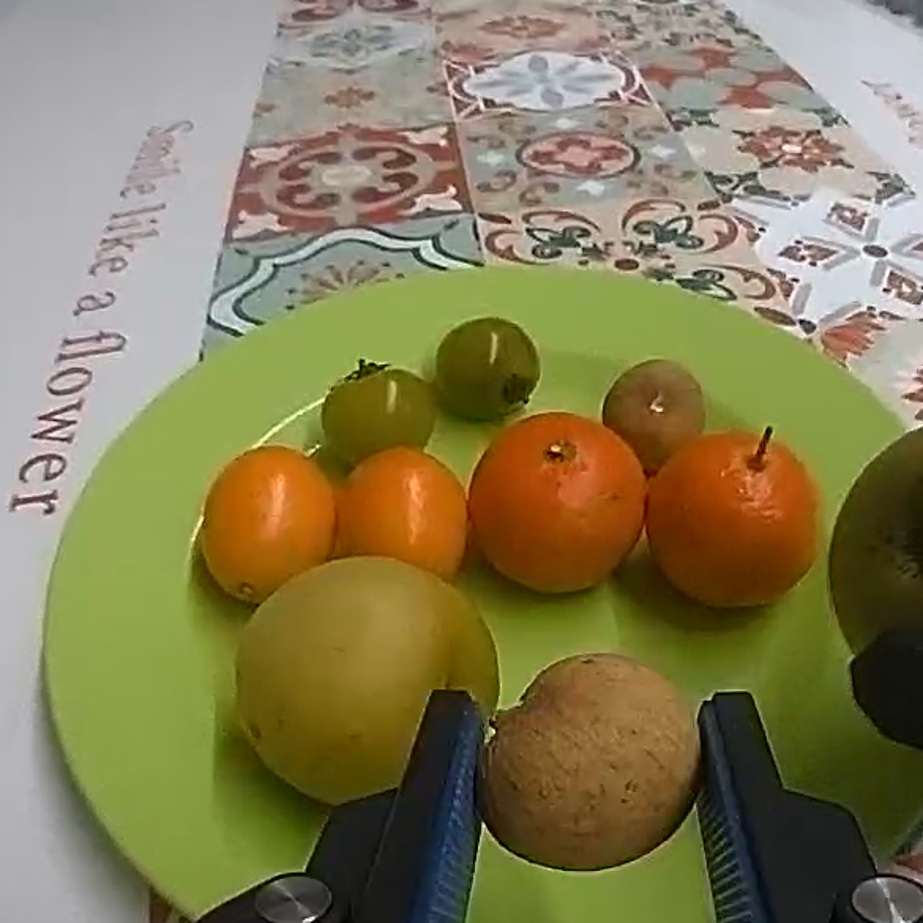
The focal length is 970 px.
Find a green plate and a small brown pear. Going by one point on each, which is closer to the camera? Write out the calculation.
Green plate: pixel (125, 665), depth ≈ 19.3 cm
Small brown pear: pixel (592, 759), depth ≈ 10.4 cm
Depths: 10.4 < 19.3
Closer: small brown pear
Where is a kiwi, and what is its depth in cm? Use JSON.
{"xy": [655, 412], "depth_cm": 24.0}
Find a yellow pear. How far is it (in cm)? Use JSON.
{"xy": [363, 677], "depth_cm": 16.2}
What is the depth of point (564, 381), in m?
0.278
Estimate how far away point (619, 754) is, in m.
0.105
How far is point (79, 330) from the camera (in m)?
0.312
